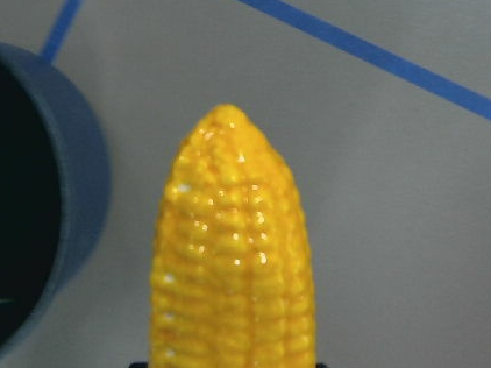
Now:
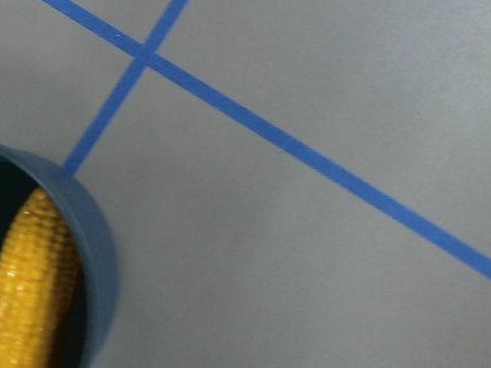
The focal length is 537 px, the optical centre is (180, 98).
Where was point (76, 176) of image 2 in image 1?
[55, 64]
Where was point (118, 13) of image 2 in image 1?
out of view
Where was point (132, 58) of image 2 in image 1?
out of view
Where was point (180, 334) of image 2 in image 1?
hidden
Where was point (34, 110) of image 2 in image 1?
[4, 1]
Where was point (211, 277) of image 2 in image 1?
hidden
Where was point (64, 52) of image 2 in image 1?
out of view
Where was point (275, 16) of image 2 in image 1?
out of view
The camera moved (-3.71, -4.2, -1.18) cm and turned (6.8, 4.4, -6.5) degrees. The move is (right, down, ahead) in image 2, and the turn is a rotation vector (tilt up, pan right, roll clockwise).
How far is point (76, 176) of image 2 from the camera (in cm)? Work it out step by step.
Same point in image 1: (55, 64)
Lens distortion: small
Without the rotation = (55, 64) rotated by (-6.8, -4.4, 6.5) degrees = (12, 111)
Shift in y = 111 - 176 = -65 px
Pixels from centre = 111 - 98 = 13 px
Depth = (focal length × move down - pixels from centre × move ahead) / shift = (537 × (-4.2) - 13 × (-1.18)) / (-65) = (-2255.4 - (-15.34)) / (-65) = -2240.06 / (-65) = 34.5 cm
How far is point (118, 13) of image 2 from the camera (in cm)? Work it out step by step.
Same point in image 1: out of view, so can't triangulate
Depth ≈ 35.0 cm
